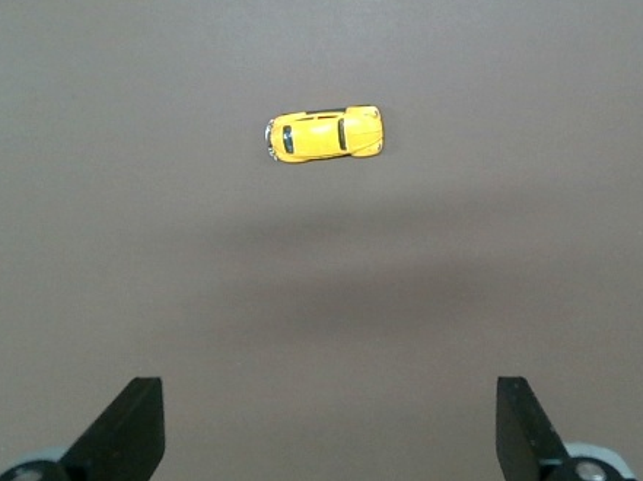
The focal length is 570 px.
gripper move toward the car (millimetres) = left by 41 / up by 64 / forward by 363
